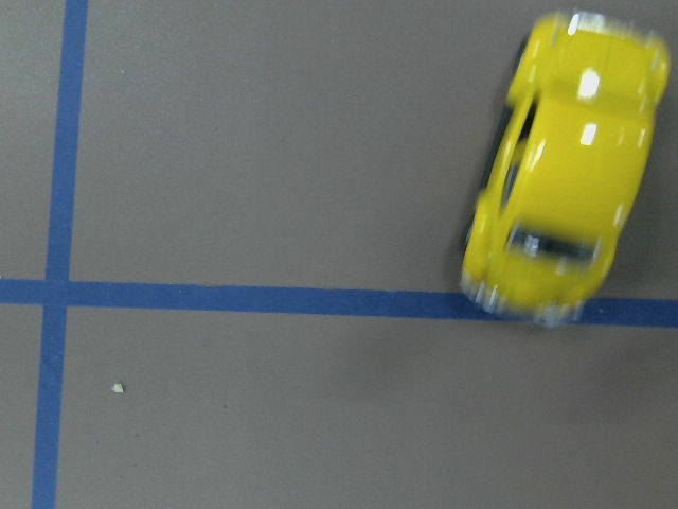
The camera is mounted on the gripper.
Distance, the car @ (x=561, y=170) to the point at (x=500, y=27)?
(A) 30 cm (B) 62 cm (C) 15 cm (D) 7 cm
D
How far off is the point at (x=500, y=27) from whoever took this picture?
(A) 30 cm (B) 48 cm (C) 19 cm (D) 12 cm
C
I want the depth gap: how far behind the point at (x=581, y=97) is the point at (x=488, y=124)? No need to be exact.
3 cm
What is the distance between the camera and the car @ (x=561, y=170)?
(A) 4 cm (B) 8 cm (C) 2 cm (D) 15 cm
D
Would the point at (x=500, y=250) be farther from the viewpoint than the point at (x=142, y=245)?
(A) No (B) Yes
A
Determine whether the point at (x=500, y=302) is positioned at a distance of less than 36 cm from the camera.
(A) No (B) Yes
B
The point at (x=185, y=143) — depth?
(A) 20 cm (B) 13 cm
A
